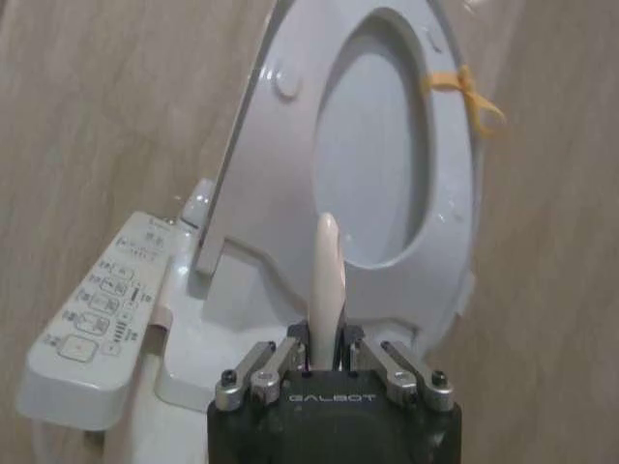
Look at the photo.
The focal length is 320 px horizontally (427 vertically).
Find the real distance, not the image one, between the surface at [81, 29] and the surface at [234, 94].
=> 275 millimeters
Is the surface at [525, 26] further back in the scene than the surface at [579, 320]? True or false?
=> true
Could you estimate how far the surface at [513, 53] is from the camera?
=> 945 millimeters
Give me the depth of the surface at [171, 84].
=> 618 millimeters
